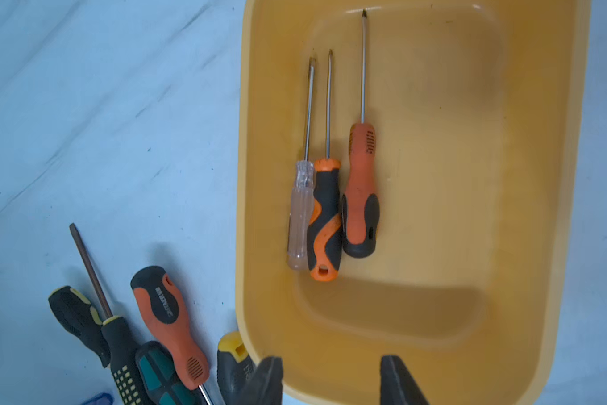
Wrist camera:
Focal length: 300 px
1. If the centre marker had to be moved to sit on the yellow plastic storage box at pixel x=477, y=3, should the marker go left or right?
right
2. If you stood beside the camera facing the same way as the lens, which side is the yellow plastic storage box at pixel x=477, y=3 on, left or right?
right
